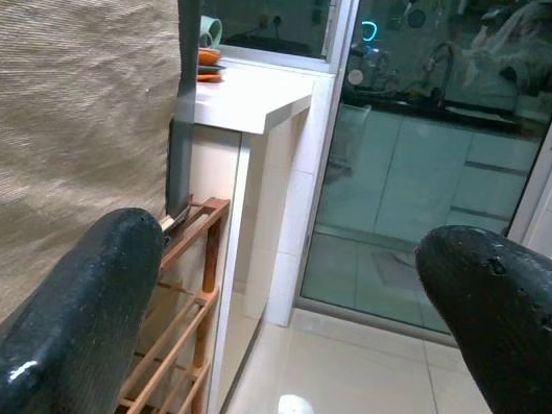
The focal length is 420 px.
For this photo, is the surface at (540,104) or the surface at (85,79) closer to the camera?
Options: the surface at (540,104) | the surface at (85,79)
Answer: the surface at (85,79)
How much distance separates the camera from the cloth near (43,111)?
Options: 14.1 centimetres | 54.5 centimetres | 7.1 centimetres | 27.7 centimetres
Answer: 27.7 centimetres
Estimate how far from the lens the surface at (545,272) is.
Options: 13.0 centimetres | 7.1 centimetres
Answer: 7.1 centimetres
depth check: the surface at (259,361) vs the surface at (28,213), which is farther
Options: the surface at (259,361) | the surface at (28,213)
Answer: the surface at (259,361)
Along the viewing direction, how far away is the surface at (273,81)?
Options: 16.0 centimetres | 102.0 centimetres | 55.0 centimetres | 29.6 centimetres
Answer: 102.0 centimetres
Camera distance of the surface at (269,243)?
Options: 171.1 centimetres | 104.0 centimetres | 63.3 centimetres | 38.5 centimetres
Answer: 104.0 centimetres
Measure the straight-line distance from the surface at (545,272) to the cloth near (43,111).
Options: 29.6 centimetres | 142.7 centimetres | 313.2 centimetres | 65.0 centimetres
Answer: 29.6 centimetres
